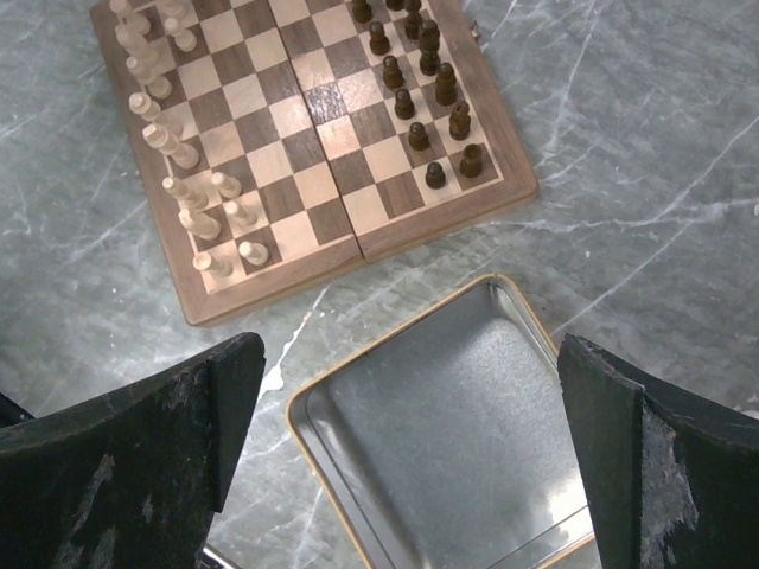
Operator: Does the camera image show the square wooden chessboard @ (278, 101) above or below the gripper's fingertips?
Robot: Above
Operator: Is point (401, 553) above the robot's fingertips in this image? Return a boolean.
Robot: False
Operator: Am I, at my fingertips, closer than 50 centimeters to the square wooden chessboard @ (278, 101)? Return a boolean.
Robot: True
